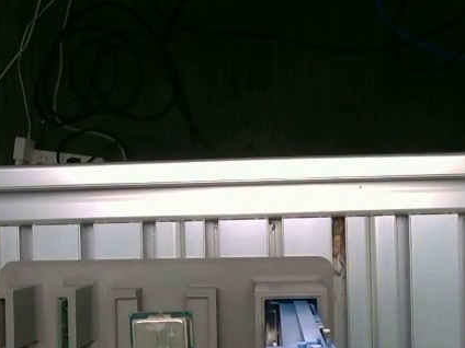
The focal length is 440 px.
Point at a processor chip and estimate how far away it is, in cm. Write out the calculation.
Pixel: (162, 335)
Edges: (133, 344), (191, 342)
Size in the image = sqrt((191 - 133)**2 + (344 - 342)**2) = 58 px
Actual size ~ 3.4 cm
Depth = focal length * actual size / size in the image = 440 * 3.4 / 58 = 25.8 cm
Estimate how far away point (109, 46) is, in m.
1.12
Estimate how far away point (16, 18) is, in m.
1.13
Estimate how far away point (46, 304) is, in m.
0.27
